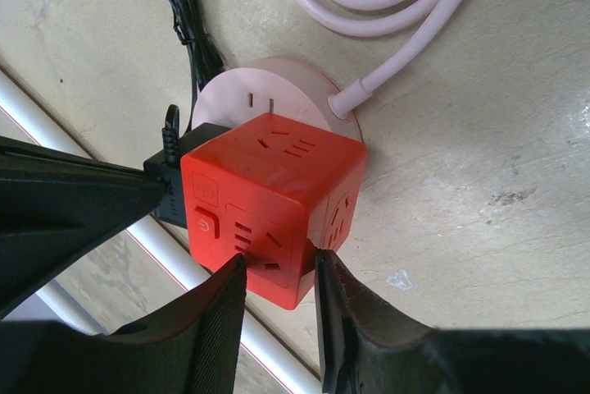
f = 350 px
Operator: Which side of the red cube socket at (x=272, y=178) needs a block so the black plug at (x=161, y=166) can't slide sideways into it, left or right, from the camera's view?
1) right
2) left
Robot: 2
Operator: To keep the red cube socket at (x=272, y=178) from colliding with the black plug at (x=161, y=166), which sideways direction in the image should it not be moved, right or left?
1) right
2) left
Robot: 2
